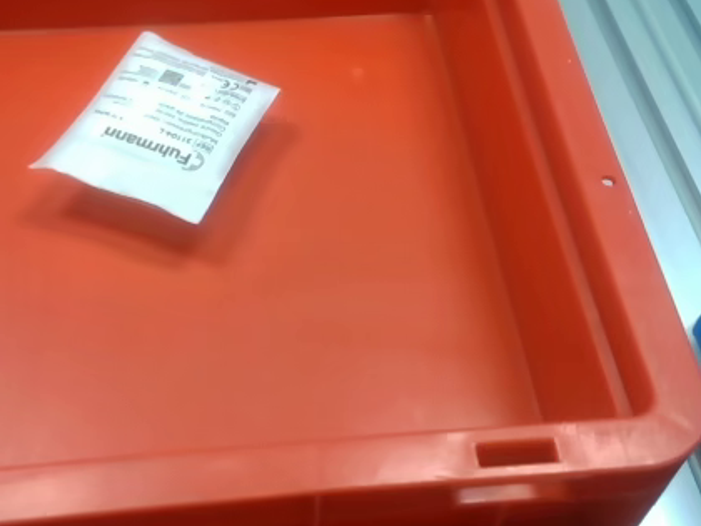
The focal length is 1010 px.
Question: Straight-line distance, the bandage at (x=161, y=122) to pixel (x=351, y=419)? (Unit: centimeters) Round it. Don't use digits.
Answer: Fourteen centimetres.

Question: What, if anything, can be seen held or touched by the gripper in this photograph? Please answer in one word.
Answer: Nothing

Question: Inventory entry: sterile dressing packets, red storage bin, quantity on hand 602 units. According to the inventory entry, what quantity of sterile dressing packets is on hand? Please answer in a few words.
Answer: 602 units

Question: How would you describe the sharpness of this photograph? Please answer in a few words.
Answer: Soft and slightly blurry

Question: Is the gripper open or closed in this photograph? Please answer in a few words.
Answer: Cannot tell; gripper not visible

